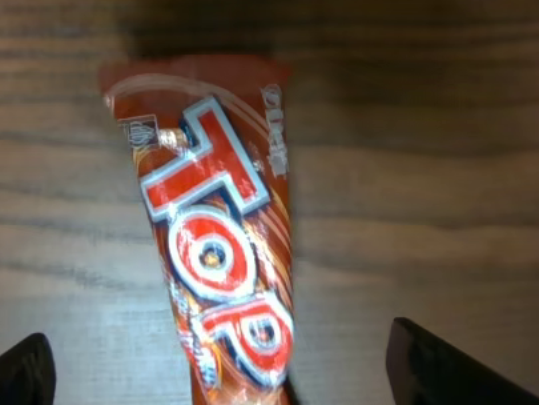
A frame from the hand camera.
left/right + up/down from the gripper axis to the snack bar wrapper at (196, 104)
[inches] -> left 0.1, up 1.9
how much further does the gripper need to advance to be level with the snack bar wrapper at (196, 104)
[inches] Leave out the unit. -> 1.9
